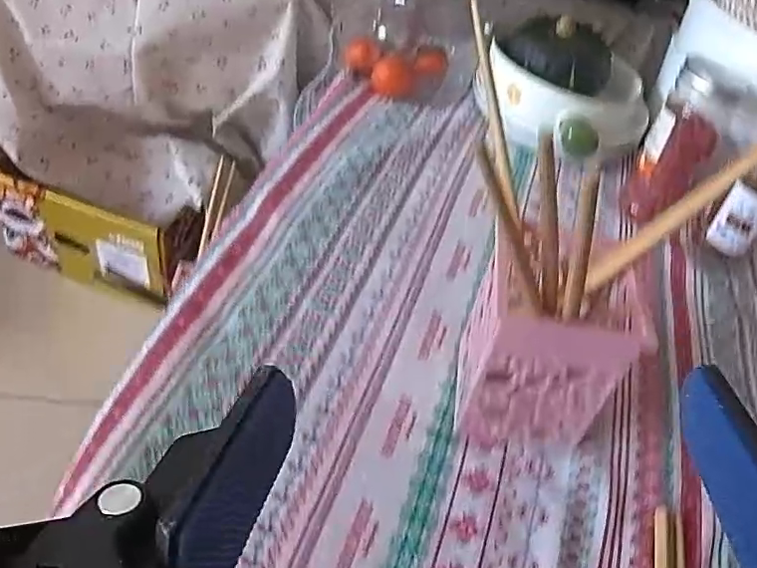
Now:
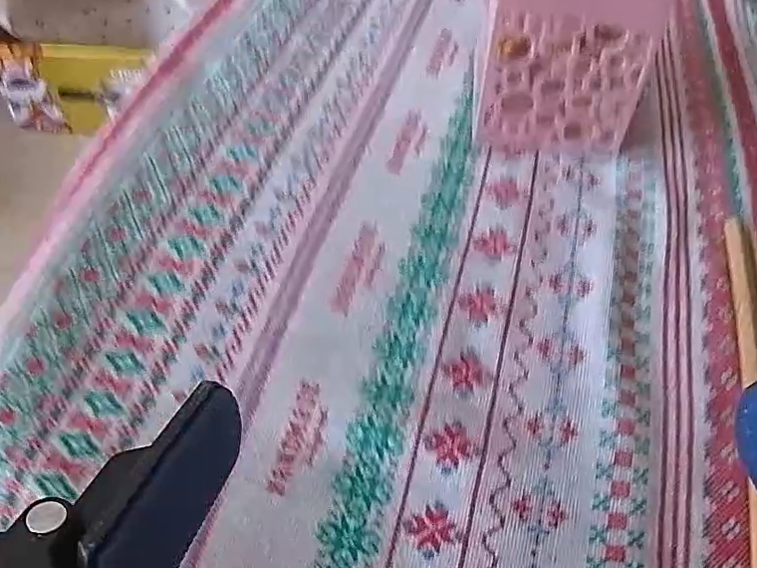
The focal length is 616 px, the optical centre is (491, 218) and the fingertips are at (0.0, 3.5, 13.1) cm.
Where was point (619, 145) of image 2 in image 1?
[575, 444]
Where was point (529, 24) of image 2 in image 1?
[513, 363]
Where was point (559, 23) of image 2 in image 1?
[538, 363]
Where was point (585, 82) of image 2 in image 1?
[552, 402]
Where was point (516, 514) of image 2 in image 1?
out of view
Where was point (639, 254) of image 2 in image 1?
[581, 539]
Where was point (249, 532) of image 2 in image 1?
out of view
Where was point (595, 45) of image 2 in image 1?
[565, 380]
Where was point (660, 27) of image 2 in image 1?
[622, 367]
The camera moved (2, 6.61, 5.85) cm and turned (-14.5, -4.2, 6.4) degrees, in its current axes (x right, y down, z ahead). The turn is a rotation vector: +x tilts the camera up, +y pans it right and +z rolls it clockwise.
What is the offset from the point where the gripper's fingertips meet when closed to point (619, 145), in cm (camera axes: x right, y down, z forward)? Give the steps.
Match in image 1: (575, 444)
Lens distortion: too large to triangulate
Estimated depth: about 27.5 cm
Right of the camera = (x - centre x) * depth / focal length = (619 - 491) * 27.5 / 616 = 5.7 cm
Down from the camera = (y - centre y) * depth / focal length = (145 - 218) * 27.5 / 616 = -3.3 cm
Offset = (right, down, depth) - fingertips = (5.7, -3.3, 27.5) - (0.0, 3.5, 13.1) = (5.7, -6.8, 14.4) cm
Between the fingers? no
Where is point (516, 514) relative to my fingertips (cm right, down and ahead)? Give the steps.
Match in image 1: out of view, so can't triangulate
Estimated depth: about 17.3 cm
Right of the camera: about 0.8 cm
Down from the camera: about 9.1 cm
Offset = (right, down, depth) - fingertips = (0.8, 9.1, 17.3) - (0.0, 3.5, 13.1) = (0.8, 5.6, 4.2) cm
Between the fingers? no
